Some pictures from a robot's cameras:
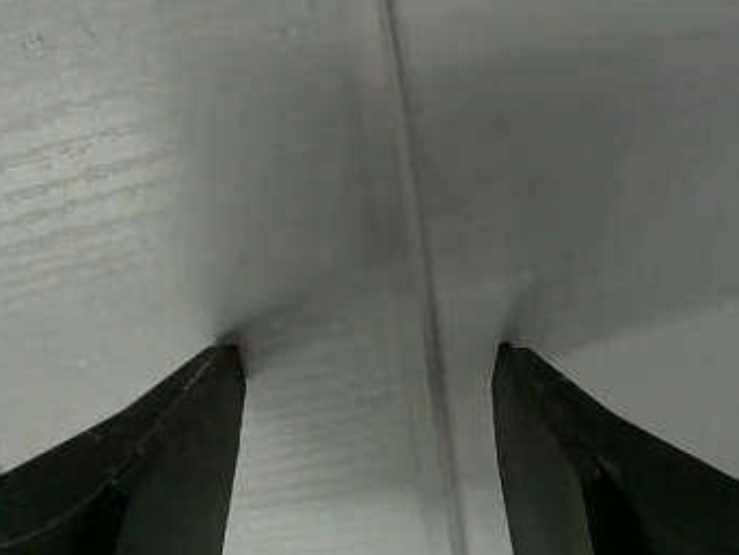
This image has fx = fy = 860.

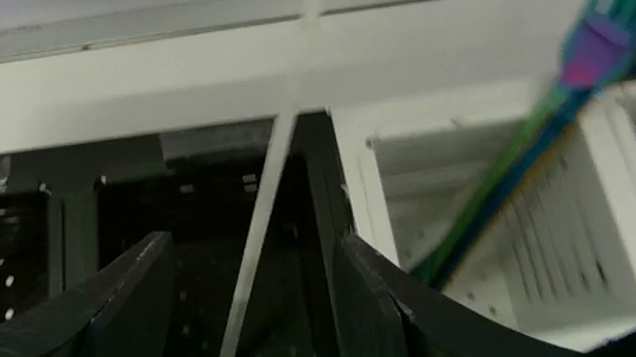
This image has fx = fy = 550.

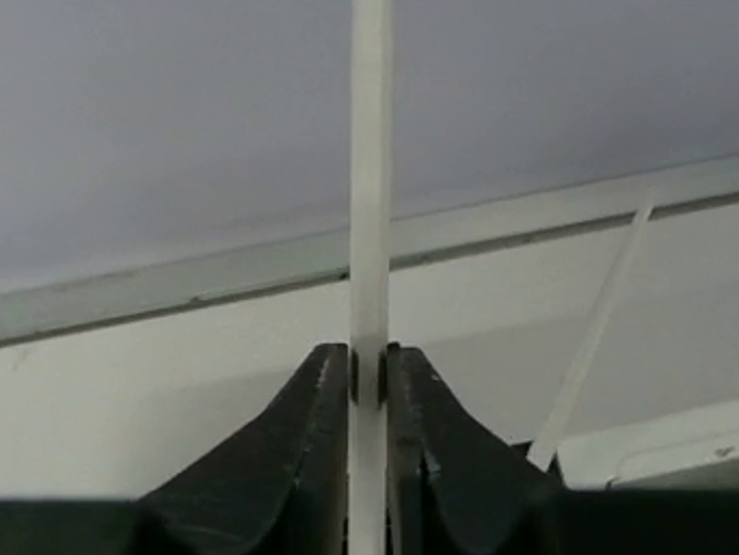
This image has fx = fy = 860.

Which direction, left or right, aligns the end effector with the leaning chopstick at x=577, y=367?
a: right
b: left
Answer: a: right
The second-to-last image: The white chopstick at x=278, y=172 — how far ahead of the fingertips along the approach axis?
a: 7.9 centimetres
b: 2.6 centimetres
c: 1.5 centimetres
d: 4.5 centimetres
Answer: d: 4.5 centimetres
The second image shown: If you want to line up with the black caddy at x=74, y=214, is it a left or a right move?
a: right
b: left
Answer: b: left
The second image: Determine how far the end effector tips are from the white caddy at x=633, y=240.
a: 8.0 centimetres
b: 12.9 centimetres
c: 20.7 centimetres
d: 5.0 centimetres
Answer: b: 12.9 centimetres
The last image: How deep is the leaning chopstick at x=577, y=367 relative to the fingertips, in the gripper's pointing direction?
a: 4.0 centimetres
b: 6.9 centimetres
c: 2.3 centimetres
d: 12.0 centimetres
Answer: d: 12.0 centimetres
